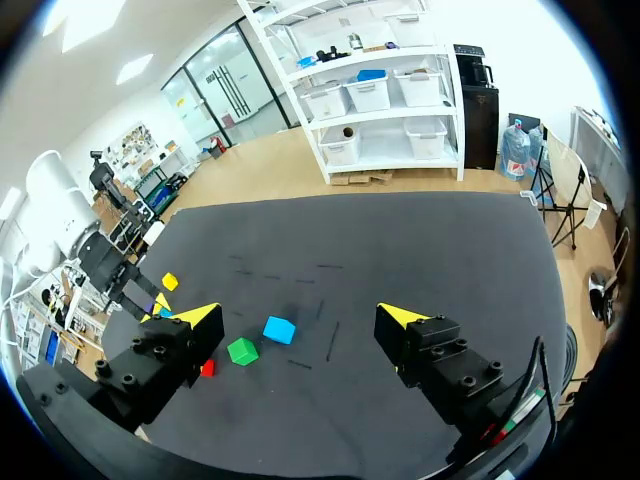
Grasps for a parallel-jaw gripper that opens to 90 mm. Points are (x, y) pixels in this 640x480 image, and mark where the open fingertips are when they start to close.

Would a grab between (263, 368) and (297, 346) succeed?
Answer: No

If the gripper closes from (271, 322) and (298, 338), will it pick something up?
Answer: Yes

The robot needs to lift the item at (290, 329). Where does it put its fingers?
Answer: [[267, 345], [298, 319]]

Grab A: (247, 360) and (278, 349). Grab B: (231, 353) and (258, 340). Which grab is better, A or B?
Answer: B

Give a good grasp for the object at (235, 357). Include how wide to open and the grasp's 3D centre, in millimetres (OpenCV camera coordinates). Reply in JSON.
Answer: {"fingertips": [[230, 364], [264, 343]], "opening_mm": 70, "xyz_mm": [-89, 184, 271]}

